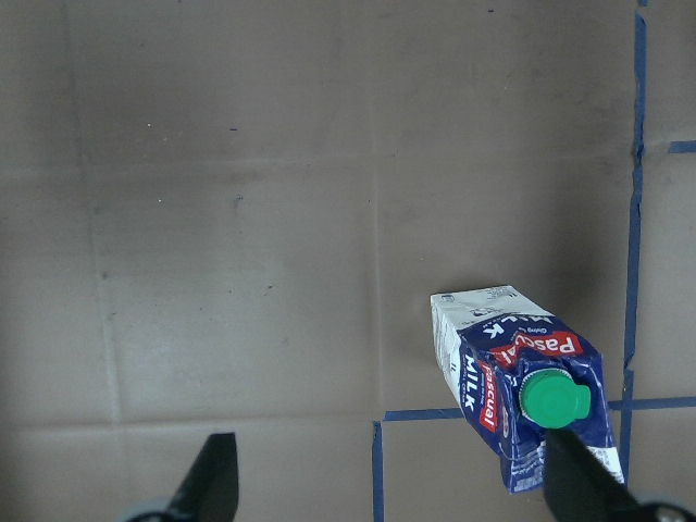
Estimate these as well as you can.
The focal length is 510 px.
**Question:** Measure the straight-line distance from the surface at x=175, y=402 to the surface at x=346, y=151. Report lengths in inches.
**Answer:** 11.1 in.

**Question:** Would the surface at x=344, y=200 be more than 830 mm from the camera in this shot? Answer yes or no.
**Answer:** No.

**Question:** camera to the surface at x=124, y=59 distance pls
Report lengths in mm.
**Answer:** 426 mm.

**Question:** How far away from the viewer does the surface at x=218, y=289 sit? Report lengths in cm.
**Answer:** 45.8 cm.

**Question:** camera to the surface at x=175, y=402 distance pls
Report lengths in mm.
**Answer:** 475 mm.

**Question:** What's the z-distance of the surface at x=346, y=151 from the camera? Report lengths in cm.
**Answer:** 43.9 cm.

